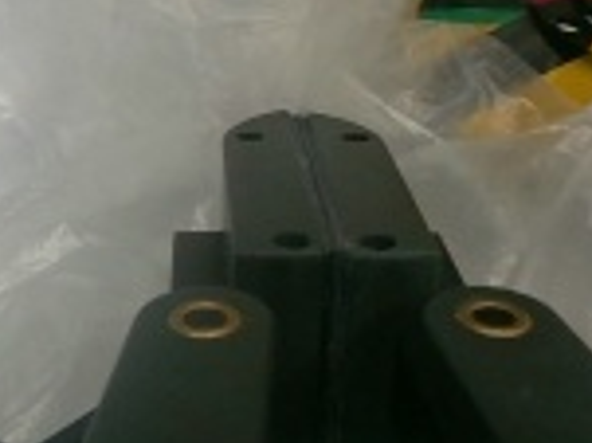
Q1. What's the depth to the bag at (56, 99)? I need it in centimetres. Digits only.
A1. 12.1

Q2. Is pixel (484, 346) or pixel (52, 72) the nearer one?
A2. pixel (484, 346)

Q3. What depth would a depth sensor at the camera report for pixel (437, 135)? I need it in centimetres. Digits only.
A3. 12.7

Q4. Depth to pixel (578, 162), please. I need it in centimetres. Digits only.
A4. 13.1

Q5. 20 cm: is pixel (260, 264) farther than that from the camera?
A5. No.

Q6. Which one is more distant from the lens: pixel (346, 64) or pixel (96, 366)?
A6. pixel (346, 64)

